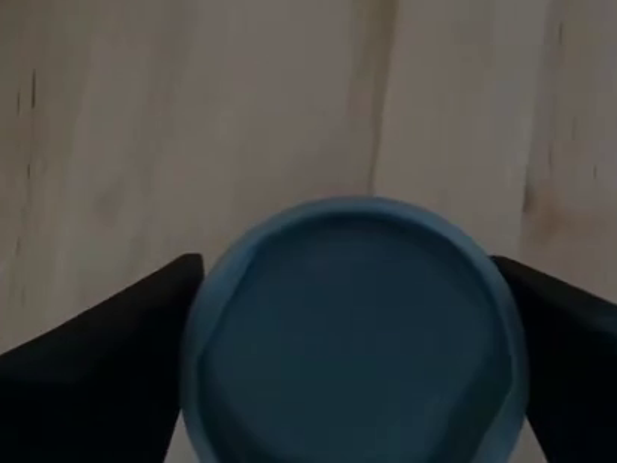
Operator: What's the z-distance of the grey-blue lid at (x=353, y=327) from the camera?
Robot: Approximately 9.4 cm.
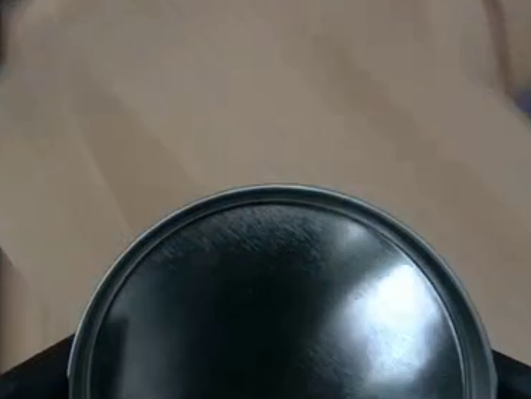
Operator: What's the z-distance of the can at (x=281, y=359) from the camera?
Robot: Approximately 7.7 cm.
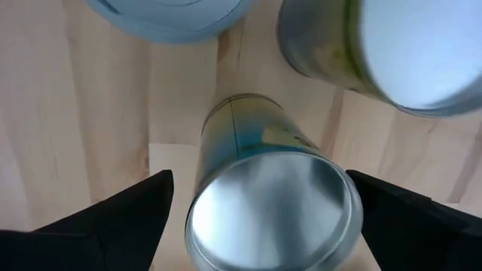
Operator: What's the z-distance of the silver-topped can at (x=272, y=214) from the camera?
Robot: Approximately 9.6 cm.
